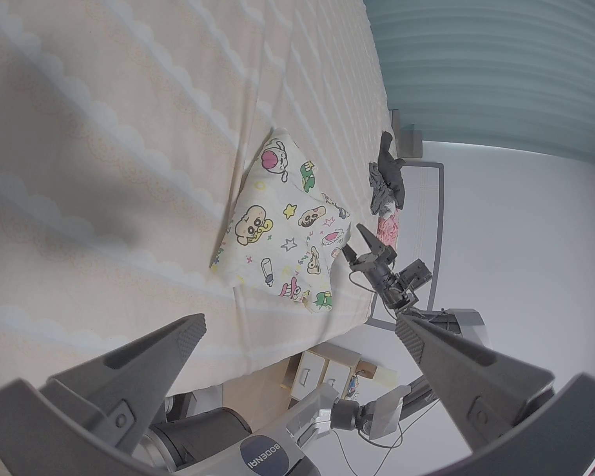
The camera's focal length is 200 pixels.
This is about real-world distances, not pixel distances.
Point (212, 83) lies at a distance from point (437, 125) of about 83.4 inches.
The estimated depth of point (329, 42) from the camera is 14.1 inches.
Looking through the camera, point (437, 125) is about 58.5 inches away.
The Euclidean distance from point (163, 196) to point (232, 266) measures 3.9 inches.
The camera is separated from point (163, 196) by 6.1 inches.
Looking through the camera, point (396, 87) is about 49.8 inches away.
